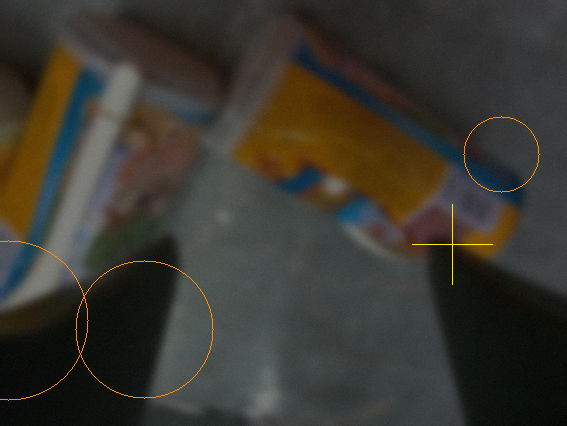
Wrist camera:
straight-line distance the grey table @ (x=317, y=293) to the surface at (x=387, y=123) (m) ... 0.147
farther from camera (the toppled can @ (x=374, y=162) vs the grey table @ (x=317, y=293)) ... grey table
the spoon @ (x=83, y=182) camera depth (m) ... 0.163
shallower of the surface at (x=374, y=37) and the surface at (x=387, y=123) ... surface at (x=387, y=123)
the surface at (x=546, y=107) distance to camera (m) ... 0.241
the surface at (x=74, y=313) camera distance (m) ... 0.087
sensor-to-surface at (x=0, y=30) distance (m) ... 0.200
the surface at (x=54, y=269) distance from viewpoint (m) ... 0.177
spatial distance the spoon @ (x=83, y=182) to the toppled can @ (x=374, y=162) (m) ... 0.112
